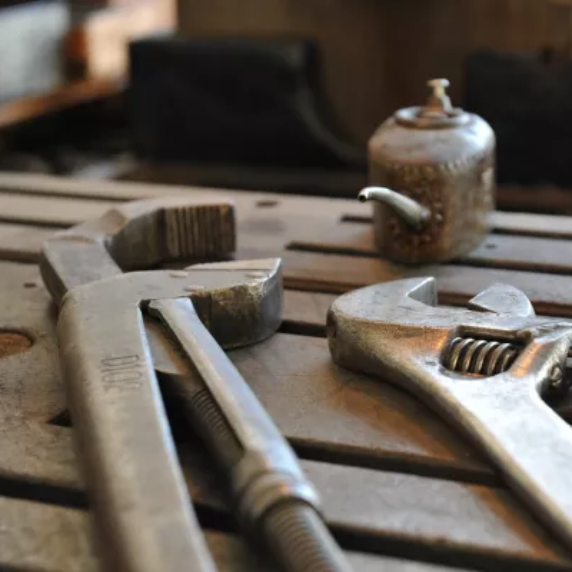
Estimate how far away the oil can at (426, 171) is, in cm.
56.4
